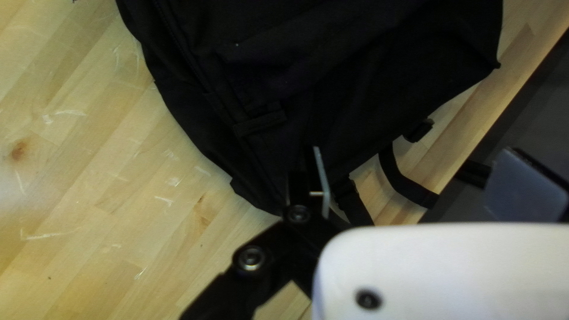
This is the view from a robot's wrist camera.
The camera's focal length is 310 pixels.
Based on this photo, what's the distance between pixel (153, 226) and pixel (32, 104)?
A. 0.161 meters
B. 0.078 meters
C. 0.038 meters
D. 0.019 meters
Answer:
A. 0.161 meters
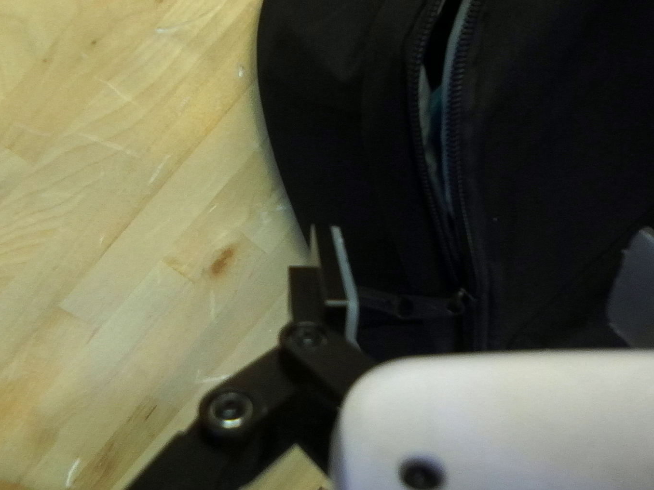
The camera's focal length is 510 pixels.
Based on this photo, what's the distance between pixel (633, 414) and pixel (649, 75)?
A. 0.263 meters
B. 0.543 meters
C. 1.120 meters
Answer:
A. 0.263 meters
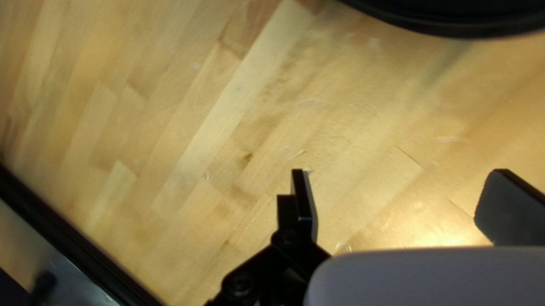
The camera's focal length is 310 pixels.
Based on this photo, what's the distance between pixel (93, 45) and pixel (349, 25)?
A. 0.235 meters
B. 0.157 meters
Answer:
A. 0.235 meters
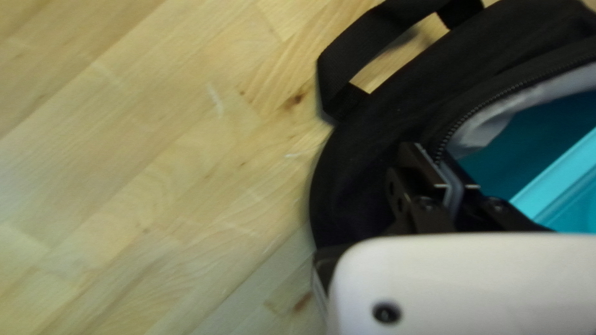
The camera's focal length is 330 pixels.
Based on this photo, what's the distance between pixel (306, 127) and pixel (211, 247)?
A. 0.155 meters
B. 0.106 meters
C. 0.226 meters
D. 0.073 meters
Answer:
B. 0.106 meters
